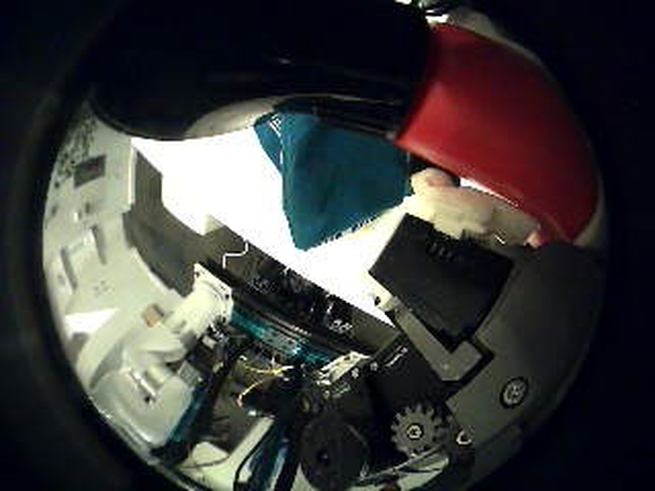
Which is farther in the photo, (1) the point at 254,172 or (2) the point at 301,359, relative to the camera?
(2) the point at 301,359

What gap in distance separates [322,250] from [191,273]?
6.764ft

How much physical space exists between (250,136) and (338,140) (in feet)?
0.759

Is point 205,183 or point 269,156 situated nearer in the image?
point 269,156

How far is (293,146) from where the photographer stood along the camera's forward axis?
6.11 inches

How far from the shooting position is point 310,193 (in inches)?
6.35

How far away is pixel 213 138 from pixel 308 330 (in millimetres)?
535

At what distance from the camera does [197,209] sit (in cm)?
77.0

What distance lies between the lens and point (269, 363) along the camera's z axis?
2.127 feet

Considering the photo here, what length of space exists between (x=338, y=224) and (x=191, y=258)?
6.560 feet

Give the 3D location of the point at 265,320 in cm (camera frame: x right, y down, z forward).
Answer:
(-15.4, 20.4, 36.0)

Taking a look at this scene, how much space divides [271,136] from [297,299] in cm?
71.3

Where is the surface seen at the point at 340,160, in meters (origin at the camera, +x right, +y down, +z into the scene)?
(0.018, -0.090, 0.159)

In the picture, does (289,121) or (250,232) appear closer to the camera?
(289,121)

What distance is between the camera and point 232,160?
292 mm

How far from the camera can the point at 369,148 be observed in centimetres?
15.9

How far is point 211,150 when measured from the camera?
0.950 feet

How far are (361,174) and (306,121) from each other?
0.088m

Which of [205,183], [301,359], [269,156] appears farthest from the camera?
[301,359]

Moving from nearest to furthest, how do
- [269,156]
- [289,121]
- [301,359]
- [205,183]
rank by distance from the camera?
[289,121], [269,156], [205,183], [301,359]

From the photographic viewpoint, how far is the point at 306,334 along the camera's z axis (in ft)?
1.154

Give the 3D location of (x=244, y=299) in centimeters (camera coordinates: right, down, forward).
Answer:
(-20.2, 14.7, 35.1)

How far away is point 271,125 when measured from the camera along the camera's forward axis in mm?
236
